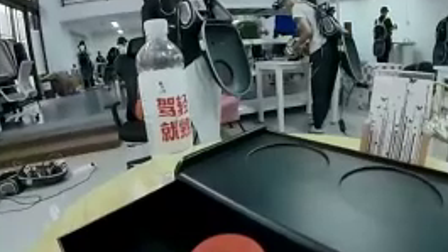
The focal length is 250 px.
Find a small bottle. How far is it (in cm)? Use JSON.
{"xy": [159, 63], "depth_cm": 30.7}
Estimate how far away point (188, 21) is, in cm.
131.6
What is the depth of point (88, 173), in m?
2.09
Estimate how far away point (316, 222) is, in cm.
16.3
